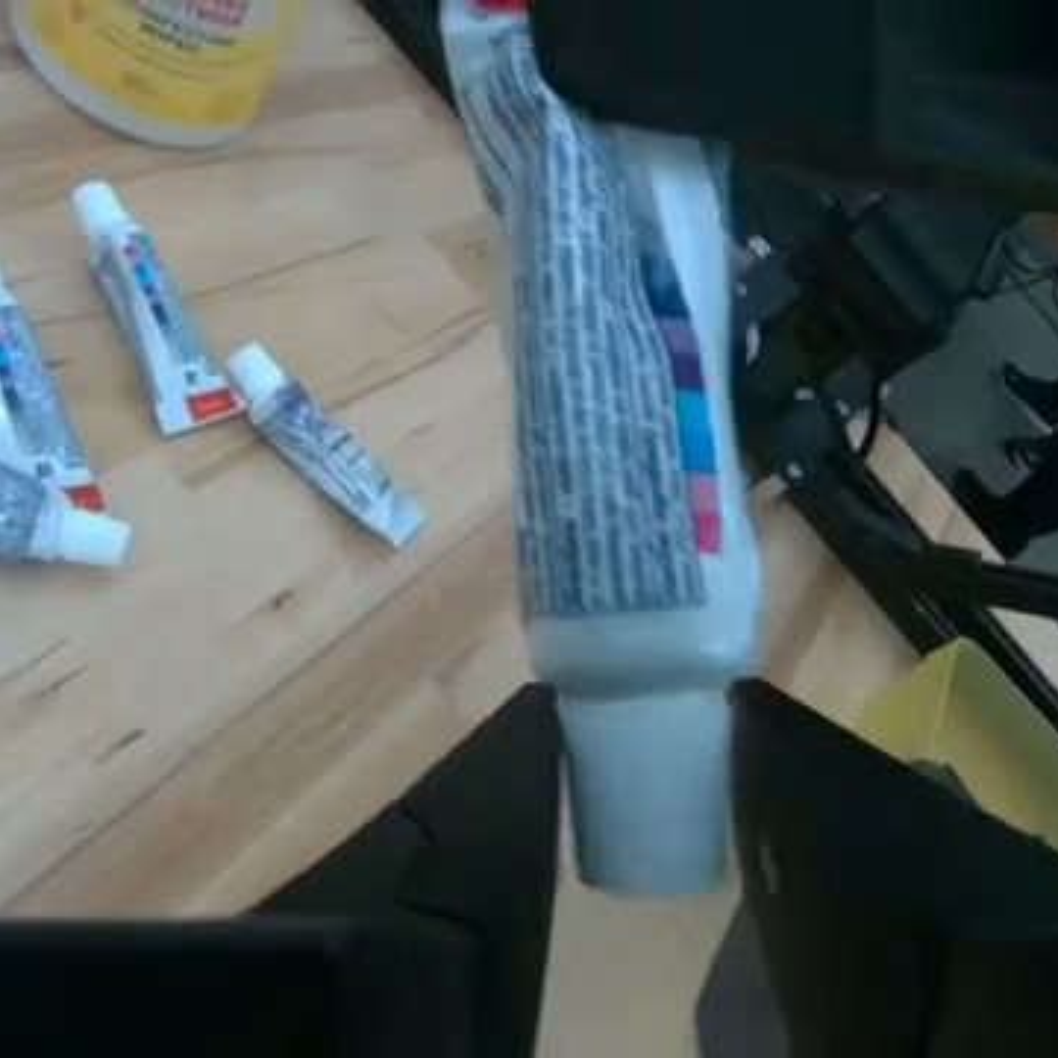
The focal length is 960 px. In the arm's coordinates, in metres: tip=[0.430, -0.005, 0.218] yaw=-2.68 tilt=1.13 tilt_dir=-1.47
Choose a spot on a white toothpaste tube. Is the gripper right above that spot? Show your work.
White toothpaste tube: at (312, 442)
Where the gripper would land: (109, 1030)
Offset right in the picture ≈ 0.015 m
Offset up in the picture ≈ 0.212 m
Picture right, in the arm's axes = (cos(yaw), sin(yaw)) = (cos(-2.68), sin(-2.68)) = (-0.895, -0.445)
Picture up, in the arm's axes = (-sin(yaw), cos(yaw)) = (0.445, -0.895)
Move = offset right · picture right + offset up · picture up = 0.015 · (-0.895, -0.445) + 0.212 · (0.445, -0.895) = (0.081, -0.196) m
Target = tip + move = (0.430, -0.005) + (0.081, -0.196) = (0.511, -0.201) m
Distance to move = √(0.081² + (-0.196)²) = 0.212 m
Lined up (within 0.02 m)? 0.212 ≥ 0.02, so no
